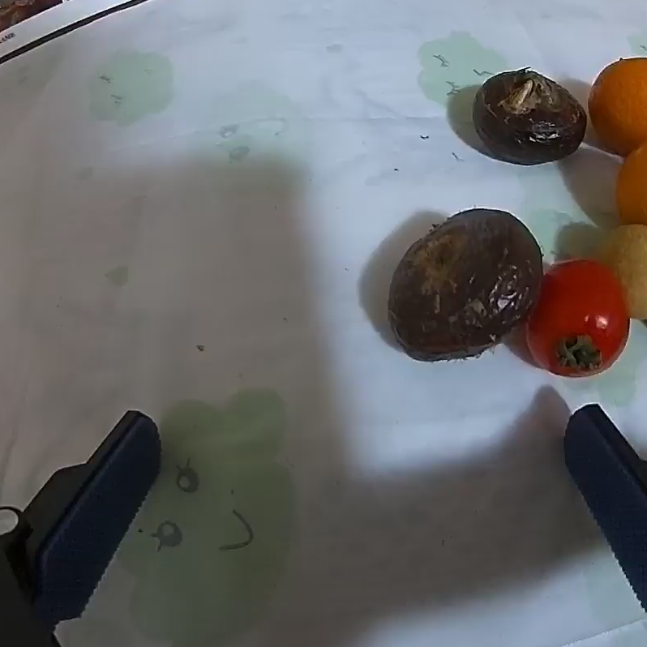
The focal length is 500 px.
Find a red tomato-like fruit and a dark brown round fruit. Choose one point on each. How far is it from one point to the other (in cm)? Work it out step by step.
Red tomato-like fruit: at (576, 332), depth ≈ 10.5 cm
Dark brown round fruit: at (464, 284), depth ≈ 10.7 cm
Offset across the image ≈ 2.9 cm
Depth offset = 10.7 - 10.5 = 0.2 cm
Straight-line distance = sqrt(offset across the image^2 + depth offset^2) = sqrt(2.9^2 + 0.2^2) = 2.9 cm
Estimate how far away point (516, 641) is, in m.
0.084
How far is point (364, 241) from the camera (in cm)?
14.7
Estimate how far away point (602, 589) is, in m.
0.089
